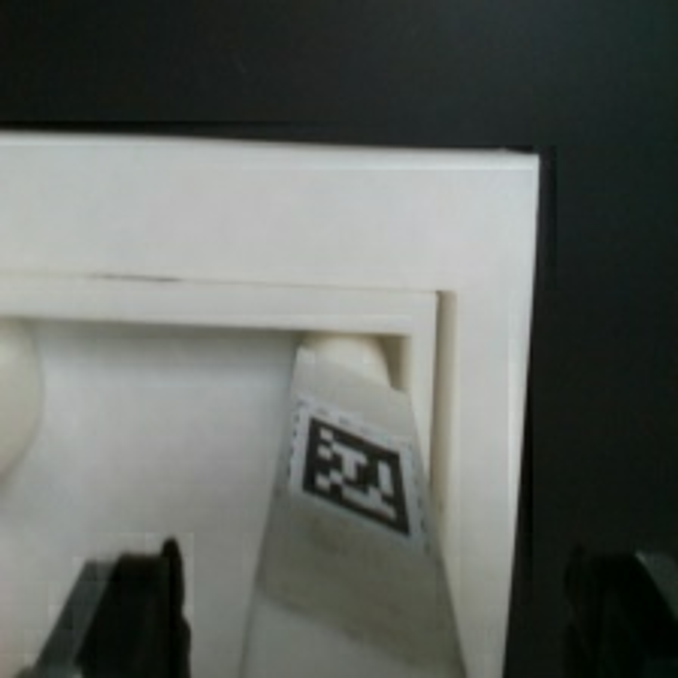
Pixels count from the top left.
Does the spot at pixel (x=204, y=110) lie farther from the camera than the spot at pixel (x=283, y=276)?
Yep

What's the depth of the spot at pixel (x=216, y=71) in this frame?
143 millimetres

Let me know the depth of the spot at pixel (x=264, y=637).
73 millimetres

